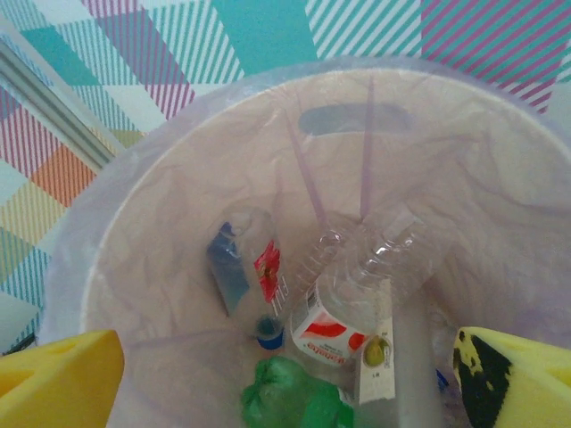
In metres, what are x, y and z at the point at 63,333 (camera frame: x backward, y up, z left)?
(-0.182, -0.062, 0.114)

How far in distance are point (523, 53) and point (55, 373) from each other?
0.301 metres

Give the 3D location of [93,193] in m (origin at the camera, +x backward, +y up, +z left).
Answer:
(-0.225, 0.014, 0.122)

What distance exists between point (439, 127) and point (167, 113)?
0.379 m

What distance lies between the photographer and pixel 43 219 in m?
0.636

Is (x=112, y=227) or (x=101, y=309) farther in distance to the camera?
(x=112, y=227)

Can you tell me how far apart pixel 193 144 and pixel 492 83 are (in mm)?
229

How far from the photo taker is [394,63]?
0.229 m

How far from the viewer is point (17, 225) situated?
601 millimetres

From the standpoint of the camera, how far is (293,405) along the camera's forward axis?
0.288 meters

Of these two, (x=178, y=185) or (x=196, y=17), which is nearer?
(x=178, y=185)

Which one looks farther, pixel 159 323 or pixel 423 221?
pixel 423 221

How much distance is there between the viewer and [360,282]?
12.08 inches

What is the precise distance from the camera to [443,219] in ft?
0.952

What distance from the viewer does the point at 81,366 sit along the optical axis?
0.250 feet

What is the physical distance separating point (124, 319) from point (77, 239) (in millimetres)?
57

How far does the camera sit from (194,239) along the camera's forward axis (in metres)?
0.293

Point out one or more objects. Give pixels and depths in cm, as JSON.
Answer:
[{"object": "lined bin", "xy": [179, 160], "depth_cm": 26.2}, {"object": "green bottle", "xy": [294, 402], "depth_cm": 28.9}]
